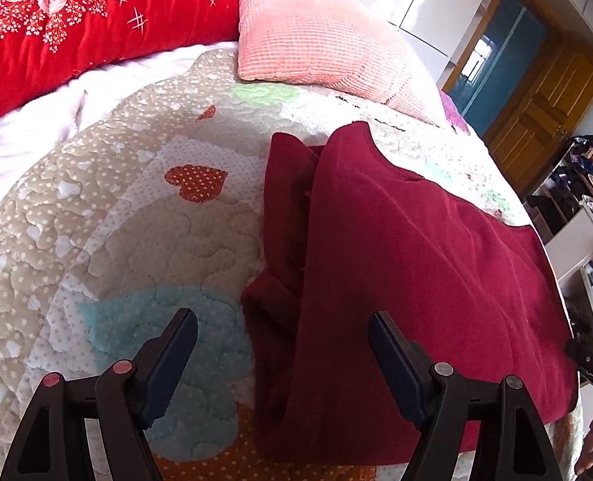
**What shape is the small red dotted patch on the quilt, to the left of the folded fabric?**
It is shaped like a heart.

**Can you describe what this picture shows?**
A piece of dark red fabric lies folded on a patterned quilt on a bed, with pillows behind it and black gripper fingers reaching in from the bottom.

**Distance between the pink pillow near (321, 35) and the dark red garment near (409, 277) please
In centimetres, please.**
33.2cm

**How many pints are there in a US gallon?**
There are eight pints in a US gallon.

**I want to know how far pixel (492, 101) is from pixel (407, 144). In centimetres, please.**
322.8cm

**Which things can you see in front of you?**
I can see a folded piece of dark red fabric, a patterned quilt, two pillows, a wooden door and black gripper fingers.

**Identify whichever of the pink pillow near (321, 35) and the dark red garment near (409, 277) lies farther from the camera.**
the pink pillow

**What distance is there between pixel (141, 377) and pixel (73, 267)? In centimetres, please.**
9.3cm

